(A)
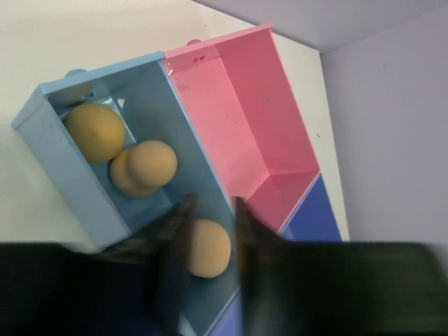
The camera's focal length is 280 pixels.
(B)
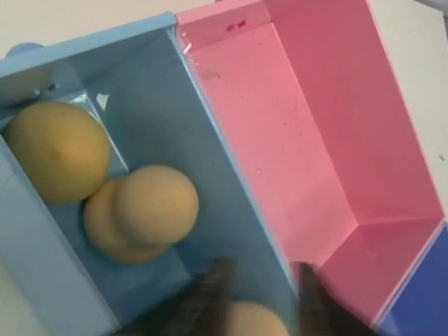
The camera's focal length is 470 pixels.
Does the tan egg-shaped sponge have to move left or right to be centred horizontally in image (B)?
Right
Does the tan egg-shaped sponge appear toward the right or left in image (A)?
Left
